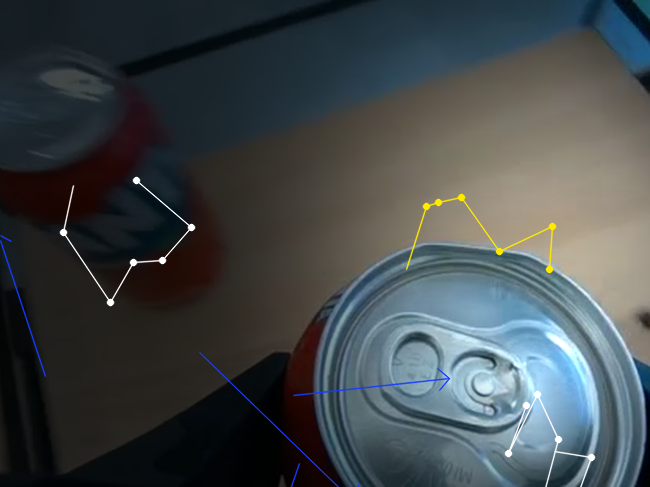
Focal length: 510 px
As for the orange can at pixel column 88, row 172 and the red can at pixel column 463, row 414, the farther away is the orange can.
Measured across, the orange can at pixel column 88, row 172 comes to 5.6 cm.
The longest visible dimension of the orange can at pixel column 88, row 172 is 12.3 cm.
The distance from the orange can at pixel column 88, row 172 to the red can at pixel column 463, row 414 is 15.7 cm.
